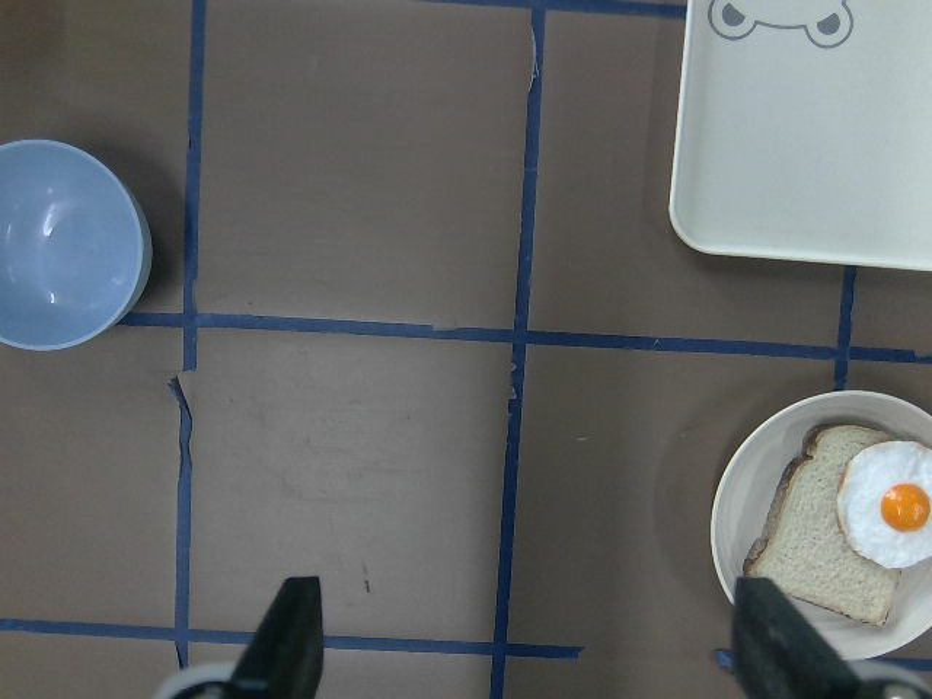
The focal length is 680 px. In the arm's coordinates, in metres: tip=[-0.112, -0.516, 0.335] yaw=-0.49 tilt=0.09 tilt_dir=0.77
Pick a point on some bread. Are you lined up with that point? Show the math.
Bread: at (801, 552)
Going straight down, the gripper lands at: (478, 417)
Gap right in the picture ≈ 0.233 m
Gap up in the picture ≈ -0.103 m
Picture right, in the arm's axes = (cos(yaw), sin(yaw)) = (cos(-0.49), sin(-0.49)) = (0.882, -0.471)
Picture up, in the arm's axes = (-sin(yaw), cos(yaw)) = (0.471, 0.882)
Move = gap right · picture right + gap up · picture up = 0.233 · (0.882, -0.471) + (-0.103) · (0.471, 0.882) = (0.157, -0.201) m
New position = tip + move = (-0.112, -0.516) + (0.157, -0.201) = (0.045, -0.717) m
Length of the move = √(0.157² + (-0.201)²) = 0.255 m
Lined up (within 0.02 m)? 0.255 ≥ 0.02, so no
